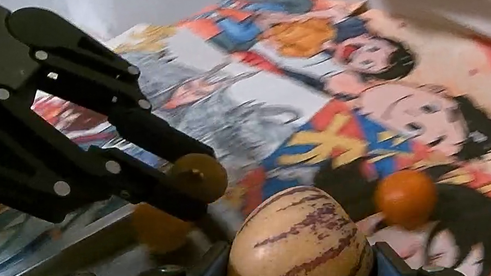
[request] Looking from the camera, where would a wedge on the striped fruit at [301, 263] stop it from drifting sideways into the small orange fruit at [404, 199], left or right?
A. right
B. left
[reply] A
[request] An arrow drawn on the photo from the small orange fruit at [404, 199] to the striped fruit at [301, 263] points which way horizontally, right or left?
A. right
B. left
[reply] B
